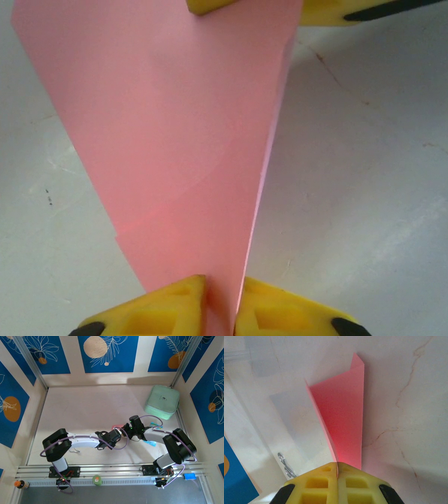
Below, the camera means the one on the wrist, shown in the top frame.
**Question:** I need to point straight at the folded pink paper plane @ (175, 135). How much left/right, how much up/down?
**Answer:** Left 0.016 m and up 0.039 m.

**Question:** How far does the hand have to reach forward to get level with the folded pink paper plane @ (175, 135)?
**Answer:** 0.039 m.

